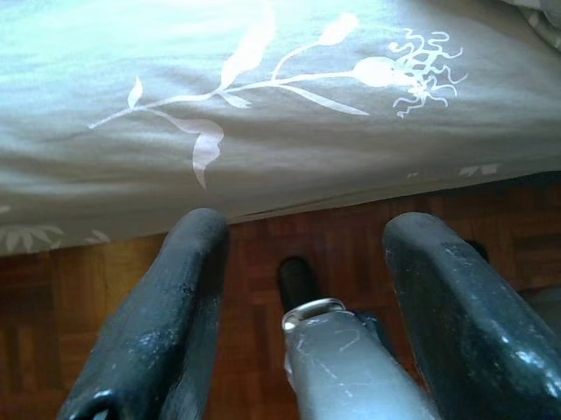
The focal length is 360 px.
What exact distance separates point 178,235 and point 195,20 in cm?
21.3

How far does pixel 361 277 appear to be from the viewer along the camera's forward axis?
2.265ft

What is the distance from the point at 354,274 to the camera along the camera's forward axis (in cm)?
69.0

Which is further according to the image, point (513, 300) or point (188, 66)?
point (188, 66)

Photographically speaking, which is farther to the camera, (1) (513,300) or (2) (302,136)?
(2) (302,136)

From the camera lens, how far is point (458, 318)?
0.06 metres

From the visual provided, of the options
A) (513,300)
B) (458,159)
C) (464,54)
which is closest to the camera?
(513,300)

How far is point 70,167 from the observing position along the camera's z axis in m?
0.26

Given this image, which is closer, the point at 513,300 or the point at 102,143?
the point at 513,300

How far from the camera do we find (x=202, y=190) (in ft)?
0.91

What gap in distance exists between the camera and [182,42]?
0.24 m

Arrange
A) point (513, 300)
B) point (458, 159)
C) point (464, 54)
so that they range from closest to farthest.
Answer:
point (513, 300)
point (464, 54)
point (458, 159)

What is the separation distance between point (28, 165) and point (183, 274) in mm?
260

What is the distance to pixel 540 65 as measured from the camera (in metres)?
0.23

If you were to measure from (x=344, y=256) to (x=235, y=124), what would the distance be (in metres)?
0.49

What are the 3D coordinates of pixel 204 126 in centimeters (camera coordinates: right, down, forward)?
(-5.3, -6.0, 24.7)

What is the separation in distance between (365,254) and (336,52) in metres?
0.51

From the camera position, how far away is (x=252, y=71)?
23.8cm

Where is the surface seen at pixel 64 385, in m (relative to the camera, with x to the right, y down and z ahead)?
(-0.443, 0.358, 0.718)

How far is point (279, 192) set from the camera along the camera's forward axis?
0.934 feet

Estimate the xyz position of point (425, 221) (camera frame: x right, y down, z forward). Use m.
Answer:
(0.038, 0.003, 0.092)

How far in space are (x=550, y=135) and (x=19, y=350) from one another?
93.3 cm

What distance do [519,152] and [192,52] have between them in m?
0.26
